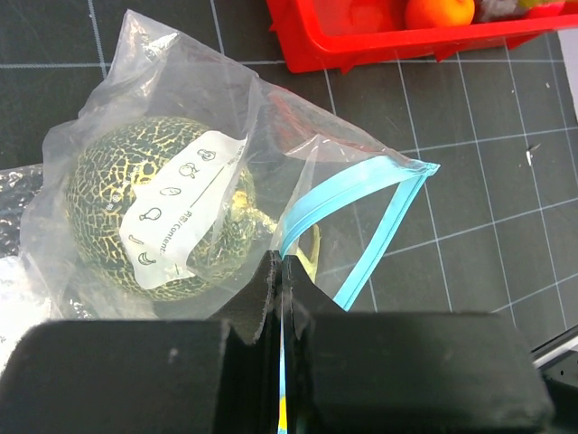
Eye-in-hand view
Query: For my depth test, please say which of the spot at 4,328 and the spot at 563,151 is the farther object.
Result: The spot at 563,151 sits farther back.
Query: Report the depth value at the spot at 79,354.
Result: Roughly 1.3 inches from the viewpoint.
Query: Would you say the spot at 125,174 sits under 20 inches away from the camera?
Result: yes
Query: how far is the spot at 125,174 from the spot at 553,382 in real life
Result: It's about 21.2 inches.
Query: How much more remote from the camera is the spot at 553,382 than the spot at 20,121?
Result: by 7.0 inches
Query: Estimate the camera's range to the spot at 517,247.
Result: It's about 18.7 inches away.
